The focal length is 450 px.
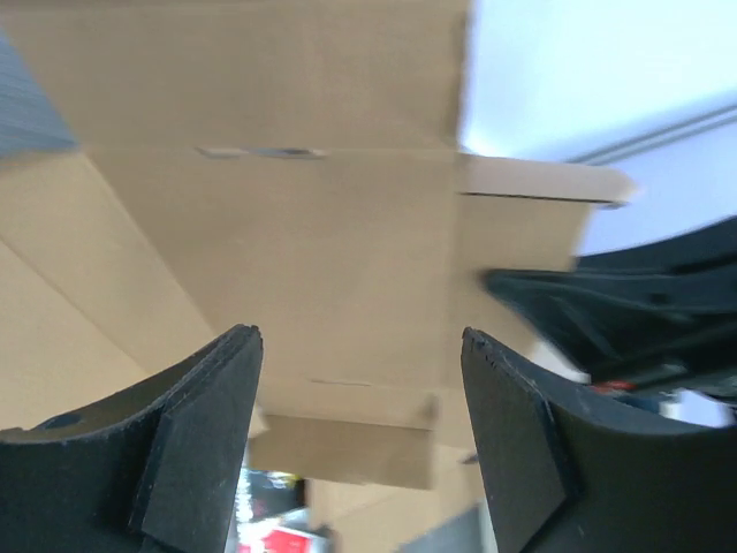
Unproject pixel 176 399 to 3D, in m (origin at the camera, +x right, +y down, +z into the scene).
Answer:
(-0.036, 0.023, 0.085)

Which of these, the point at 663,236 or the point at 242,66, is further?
the point at 663,236

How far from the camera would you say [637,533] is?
0.193 ft

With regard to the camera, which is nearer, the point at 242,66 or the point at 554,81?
the point at 242,66

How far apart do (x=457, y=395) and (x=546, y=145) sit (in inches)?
26.16

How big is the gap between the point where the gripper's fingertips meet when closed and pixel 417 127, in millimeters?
90

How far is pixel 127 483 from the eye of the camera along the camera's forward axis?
0.066m

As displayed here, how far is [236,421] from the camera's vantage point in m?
0.121

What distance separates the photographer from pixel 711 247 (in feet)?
0.679

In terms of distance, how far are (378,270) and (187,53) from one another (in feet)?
0.466

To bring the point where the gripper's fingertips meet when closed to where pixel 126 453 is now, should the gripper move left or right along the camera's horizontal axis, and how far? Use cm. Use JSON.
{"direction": "left", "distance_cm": 3.2}

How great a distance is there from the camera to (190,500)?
0.089 meters

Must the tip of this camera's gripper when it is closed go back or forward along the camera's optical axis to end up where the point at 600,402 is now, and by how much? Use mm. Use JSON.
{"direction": "back", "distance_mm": 68}

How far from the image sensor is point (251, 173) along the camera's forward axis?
0.711 feet

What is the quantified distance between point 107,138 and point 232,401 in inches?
6.43

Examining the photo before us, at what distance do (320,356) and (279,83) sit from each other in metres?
0.227

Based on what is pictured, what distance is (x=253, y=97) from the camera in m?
0.184

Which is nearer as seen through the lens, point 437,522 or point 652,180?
point 437,522

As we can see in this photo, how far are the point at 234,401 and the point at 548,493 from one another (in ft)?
0.258

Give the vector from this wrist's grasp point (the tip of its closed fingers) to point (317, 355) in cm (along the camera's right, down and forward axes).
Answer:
(-3.8, 4.2, 20.9)

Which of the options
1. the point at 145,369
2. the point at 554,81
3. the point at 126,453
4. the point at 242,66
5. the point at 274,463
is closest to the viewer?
the point at 126,453

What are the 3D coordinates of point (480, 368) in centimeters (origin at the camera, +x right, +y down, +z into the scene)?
(3.0, 2.4, 12.2)

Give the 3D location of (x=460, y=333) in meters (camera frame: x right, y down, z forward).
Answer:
(0.059, 0.036, 0.296)

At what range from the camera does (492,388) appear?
4.36 inches

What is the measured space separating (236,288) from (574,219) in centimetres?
20.6

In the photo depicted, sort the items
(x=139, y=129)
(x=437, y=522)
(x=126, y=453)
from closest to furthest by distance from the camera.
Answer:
(x=126, y=453) → (x=139, y=129) → (x=437, y=522)

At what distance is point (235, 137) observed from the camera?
201 millimetres
